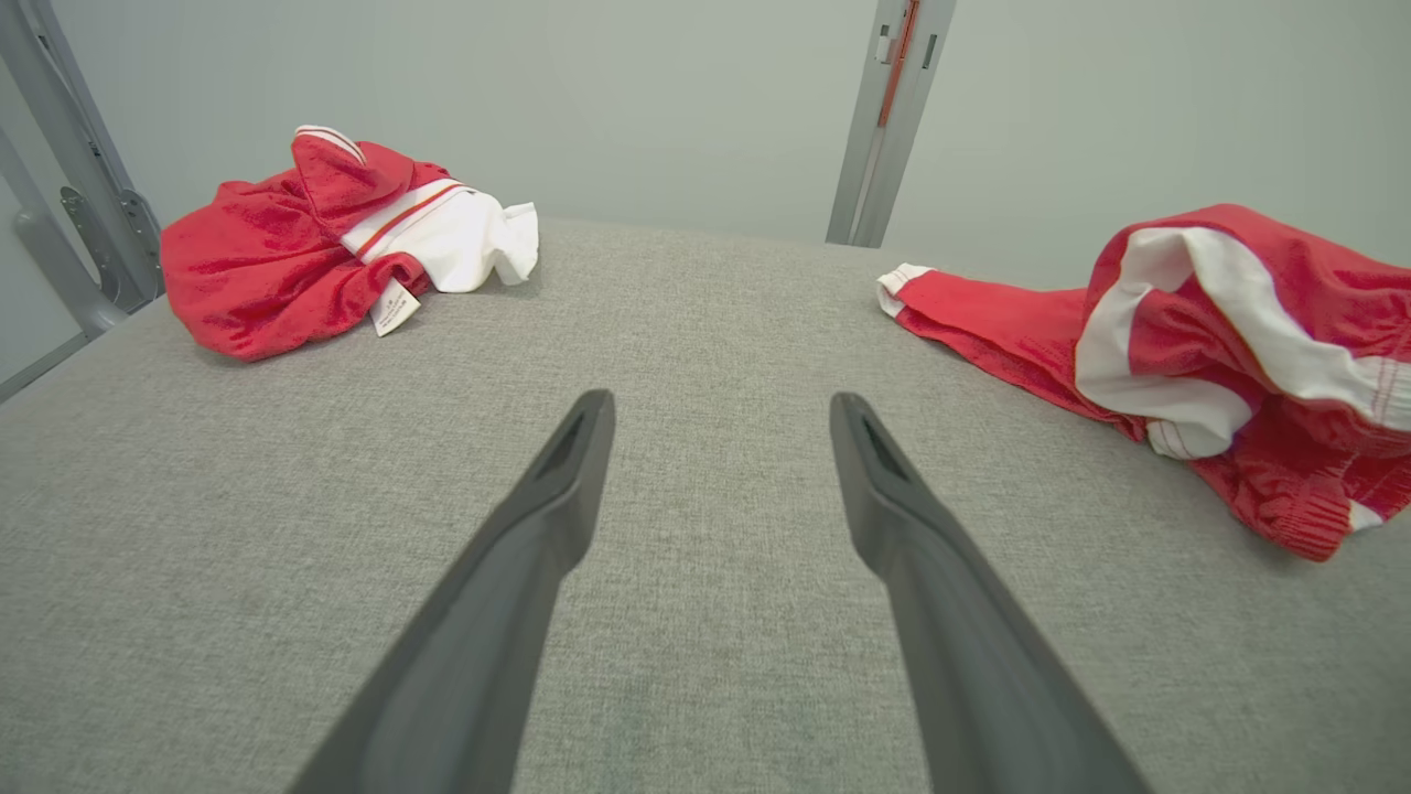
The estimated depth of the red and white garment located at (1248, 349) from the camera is 0.19 m.
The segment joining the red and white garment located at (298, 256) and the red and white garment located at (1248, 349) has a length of 0.43 m.
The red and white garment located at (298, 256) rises 0.07 m from the table.
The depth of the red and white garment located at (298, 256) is 0.27 m.
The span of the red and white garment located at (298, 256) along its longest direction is 0.17 m.
